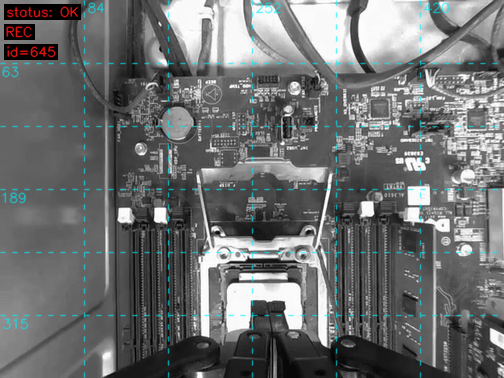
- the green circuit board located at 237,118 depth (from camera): 19.1cm.
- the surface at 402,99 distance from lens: 18.8cm.
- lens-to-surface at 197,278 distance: 18.9cm.
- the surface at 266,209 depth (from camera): 19.0cm.
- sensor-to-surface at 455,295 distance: 18.6cm.
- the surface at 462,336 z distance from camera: 17.5cm.
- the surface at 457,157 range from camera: 18.7cm.
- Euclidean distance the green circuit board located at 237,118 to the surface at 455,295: 16.9cm.
